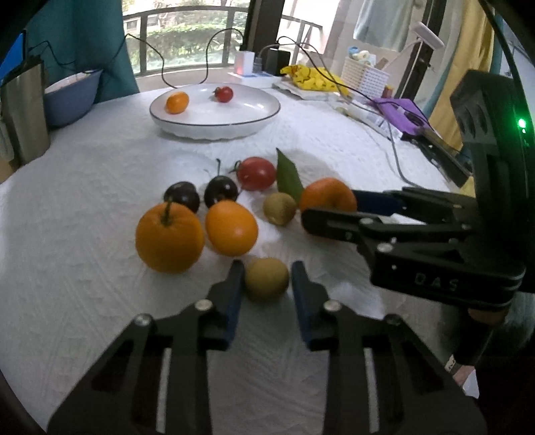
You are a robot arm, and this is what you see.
<question>check: width of the orange located at (231, 225) < 70 mm?
A) No
B) Yes</question>
<answer>B</answer>
<question>Which is closer to where the photo was taken from, the fruit plate located at (242, 115) or the white basket?
A) the fruit plate
B) the white basket</question>
<answer>A</answer>
<question>depth of the orange located at (231, 225)
A) 189 mm
B) 75 mm
C) 119 mm</question>
<answer>C</answer>
